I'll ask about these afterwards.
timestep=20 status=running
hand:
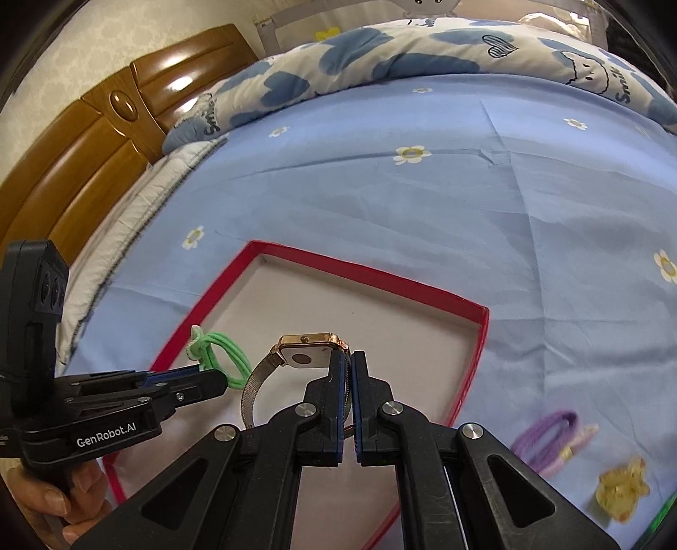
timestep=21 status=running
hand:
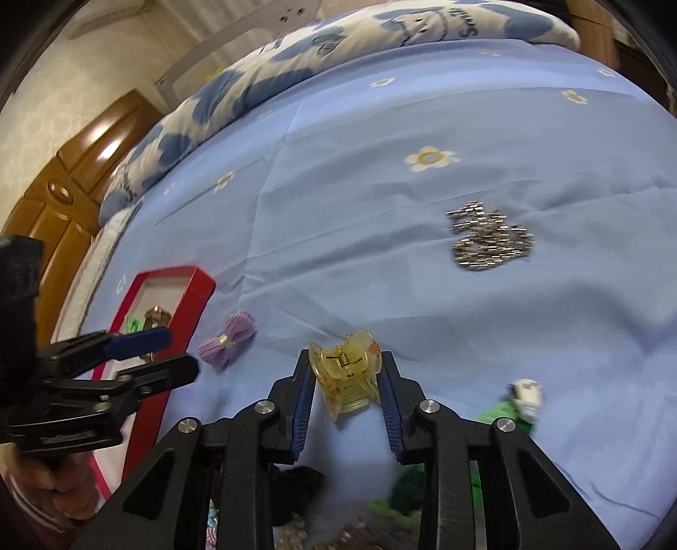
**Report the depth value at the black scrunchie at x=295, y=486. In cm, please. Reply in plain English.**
The black scrunchie at x=295, y=486 sits about 9.7cm away.

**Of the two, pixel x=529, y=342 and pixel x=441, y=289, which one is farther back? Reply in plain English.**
My answer is pixel x=441, y=289.

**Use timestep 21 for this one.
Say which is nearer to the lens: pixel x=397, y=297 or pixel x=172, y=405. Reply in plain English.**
Pixel x=397, y=297, I think.

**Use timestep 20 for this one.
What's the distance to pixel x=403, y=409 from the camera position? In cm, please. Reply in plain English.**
It's 7.8cm away.

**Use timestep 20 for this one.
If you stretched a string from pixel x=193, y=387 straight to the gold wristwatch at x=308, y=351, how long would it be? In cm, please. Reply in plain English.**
It's about 8.7cm.

